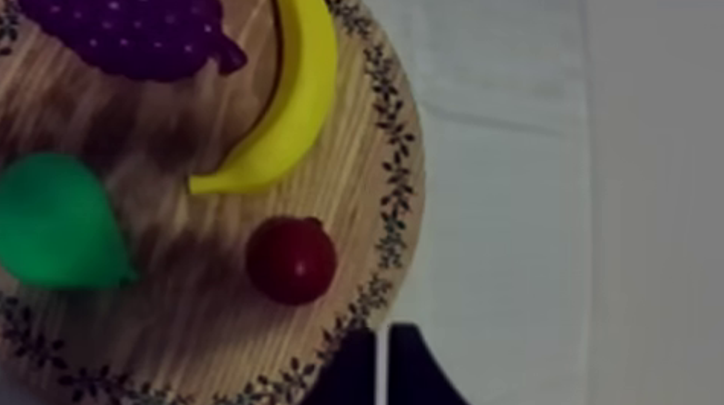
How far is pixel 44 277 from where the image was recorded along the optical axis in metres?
0.243

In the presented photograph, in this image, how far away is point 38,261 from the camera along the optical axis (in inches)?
9.22

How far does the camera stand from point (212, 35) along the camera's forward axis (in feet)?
0.962

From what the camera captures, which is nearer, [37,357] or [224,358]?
[37,357]

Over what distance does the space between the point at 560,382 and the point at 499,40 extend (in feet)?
0.962

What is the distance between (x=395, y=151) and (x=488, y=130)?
0.097 metres

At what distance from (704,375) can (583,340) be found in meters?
0.117

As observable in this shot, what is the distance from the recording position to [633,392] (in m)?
0.465

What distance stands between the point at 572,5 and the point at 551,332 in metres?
0.300

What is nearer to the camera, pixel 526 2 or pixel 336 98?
pixel 336 98

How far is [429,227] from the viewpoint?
0.407m

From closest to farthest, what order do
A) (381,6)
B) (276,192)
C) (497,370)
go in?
(276,192), (381,6), (497,370)

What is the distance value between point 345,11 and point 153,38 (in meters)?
0.140

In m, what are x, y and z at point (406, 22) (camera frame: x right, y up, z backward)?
(0.030, 0.128, -0.407)

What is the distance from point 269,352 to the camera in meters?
0.332

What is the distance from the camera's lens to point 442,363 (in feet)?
1.340

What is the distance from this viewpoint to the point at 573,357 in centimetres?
48.5

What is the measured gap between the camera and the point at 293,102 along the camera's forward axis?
32.2 centimetres

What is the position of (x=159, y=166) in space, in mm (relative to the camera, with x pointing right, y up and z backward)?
(-112, 21, -314)

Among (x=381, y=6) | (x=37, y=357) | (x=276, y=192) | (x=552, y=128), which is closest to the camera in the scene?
(x=37, y=357)

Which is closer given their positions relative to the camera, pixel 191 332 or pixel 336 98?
pixel 191 332

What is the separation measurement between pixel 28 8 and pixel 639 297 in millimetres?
496

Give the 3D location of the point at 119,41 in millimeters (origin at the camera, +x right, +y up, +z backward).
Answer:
(-120, 80, -269)
